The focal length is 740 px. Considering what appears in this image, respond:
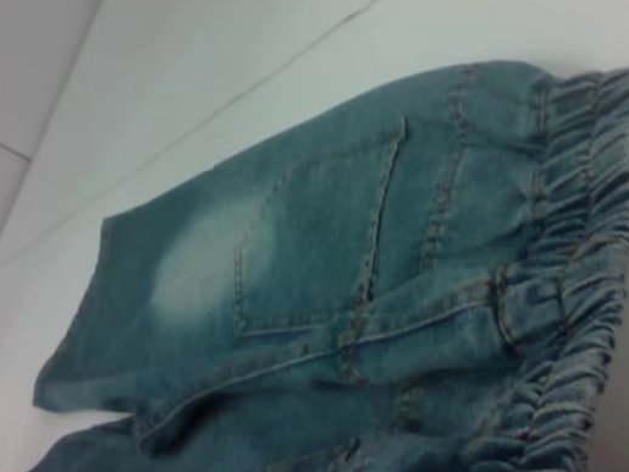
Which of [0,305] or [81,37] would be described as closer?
[0,305]

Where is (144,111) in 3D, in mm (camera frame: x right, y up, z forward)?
(-183, 134, 796)

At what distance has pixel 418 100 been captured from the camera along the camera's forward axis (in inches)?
14.28

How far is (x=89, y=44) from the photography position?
3.907 feet

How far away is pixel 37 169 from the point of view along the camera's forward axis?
3.465 feet

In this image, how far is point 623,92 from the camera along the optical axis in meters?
0.286

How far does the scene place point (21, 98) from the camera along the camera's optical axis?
3.646 ft

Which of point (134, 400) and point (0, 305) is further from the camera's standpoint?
point (0, 305)

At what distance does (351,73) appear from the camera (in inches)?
18.97

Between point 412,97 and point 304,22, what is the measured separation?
0.786ft

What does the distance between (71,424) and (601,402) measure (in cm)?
42.5

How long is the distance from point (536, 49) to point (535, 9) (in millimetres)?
28

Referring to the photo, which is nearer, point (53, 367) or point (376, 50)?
point (376, 50)

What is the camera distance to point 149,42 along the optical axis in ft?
3.007

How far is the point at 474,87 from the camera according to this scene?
13.22 inches

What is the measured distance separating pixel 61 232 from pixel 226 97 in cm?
30.3

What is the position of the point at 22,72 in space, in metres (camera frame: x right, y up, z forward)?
(-0.443, 0.248, 1.123)
